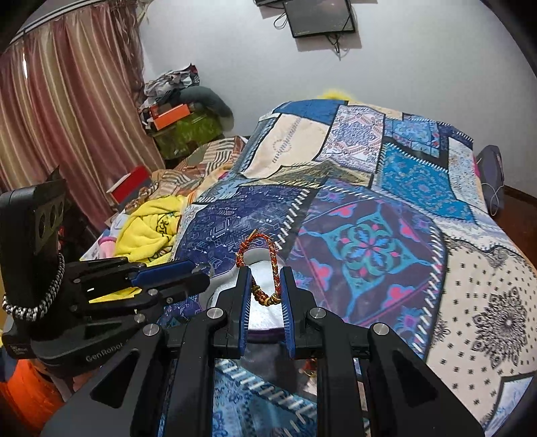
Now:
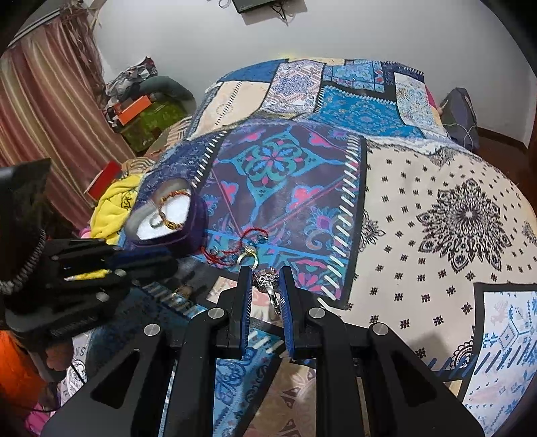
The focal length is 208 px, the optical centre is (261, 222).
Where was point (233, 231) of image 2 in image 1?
hidden
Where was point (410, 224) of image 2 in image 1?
[468, 325]
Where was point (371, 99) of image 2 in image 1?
[426, 163]
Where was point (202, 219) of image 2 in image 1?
hidden
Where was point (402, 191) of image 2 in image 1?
[468, 295]
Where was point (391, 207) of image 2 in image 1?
[457, 309]
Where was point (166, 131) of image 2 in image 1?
[203, 147]
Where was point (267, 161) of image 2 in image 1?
[365, 250]
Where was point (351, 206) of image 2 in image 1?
[431, 307]
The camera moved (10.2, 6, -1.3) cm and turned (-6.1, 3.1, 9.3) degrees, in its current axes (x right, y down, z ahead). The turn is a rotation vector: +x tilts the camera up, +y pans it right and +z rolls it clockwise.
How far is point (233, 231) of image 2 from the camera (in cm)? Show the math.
Same point in image 1: hidden, so can't triangulate
Estimated depth ≈ 21.1 cm
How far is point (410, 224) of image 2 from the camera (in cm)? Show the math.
Same point in image 1: (468, 325)
Lens distortion: too large to triangulate
Estimated depth ≈ 15.3 cm
